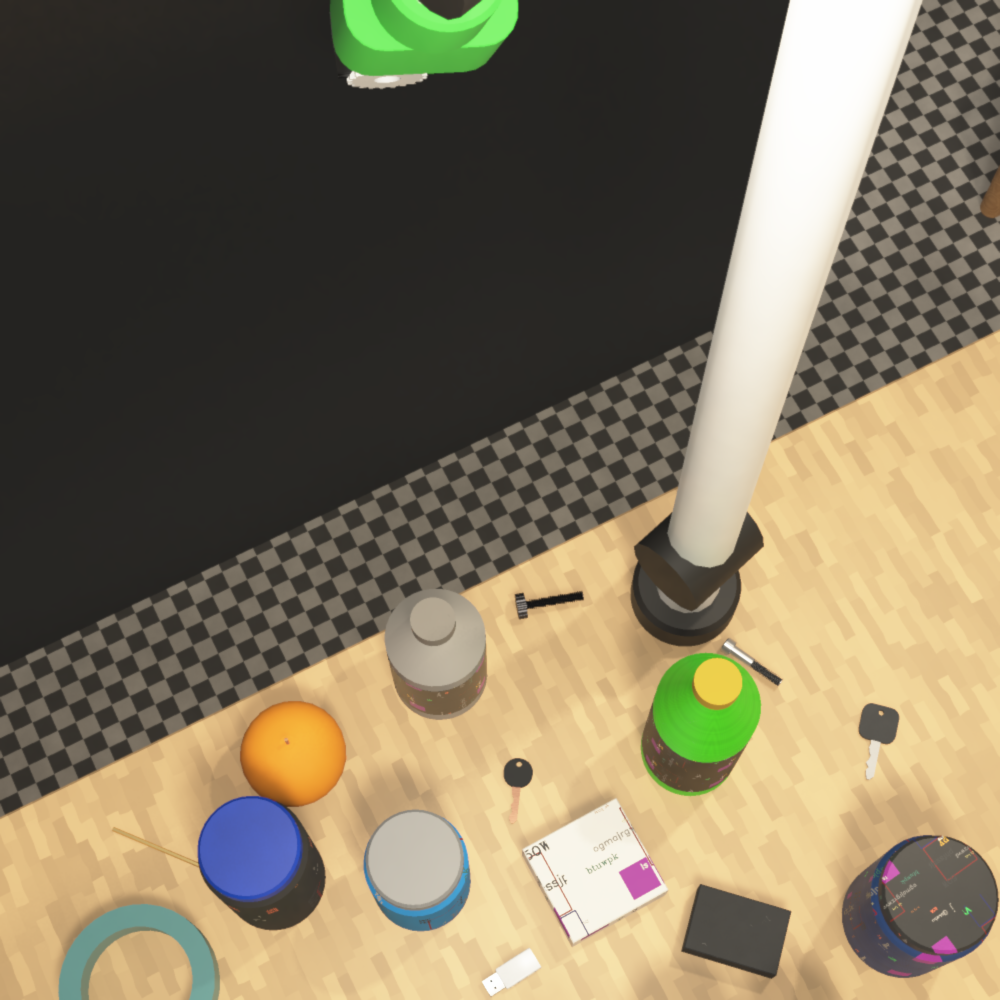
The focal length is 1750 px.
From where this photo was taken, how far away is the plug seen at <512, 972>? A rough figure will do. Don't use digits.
one hundred twenty-one centimetres
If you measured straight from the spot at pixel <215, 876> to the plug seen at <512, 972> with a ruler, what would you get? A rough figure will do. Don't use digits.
twenty-three centimetres
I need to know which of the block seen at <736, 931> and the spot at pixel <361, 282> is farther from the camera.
the spot at pixel <361, 282>
